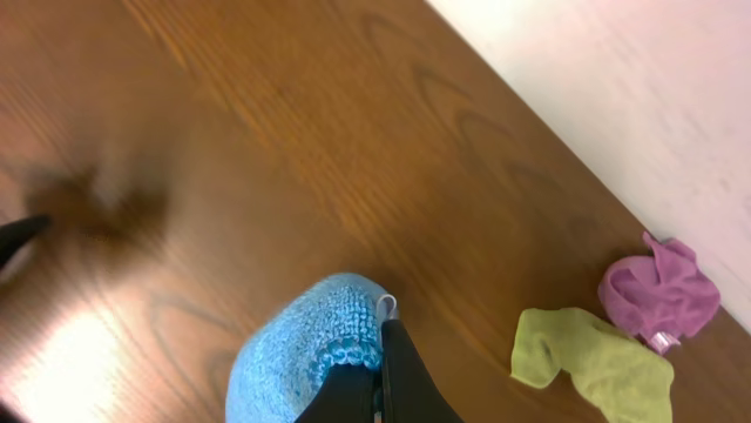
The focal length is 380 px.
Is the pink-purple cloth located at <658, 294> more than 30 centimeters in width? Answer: no
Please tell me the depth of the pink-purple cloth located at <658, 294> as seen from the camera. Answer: From where the picture was taken, the pink-purple cloth located at <658, 294> is about 53.7 centimeters away.
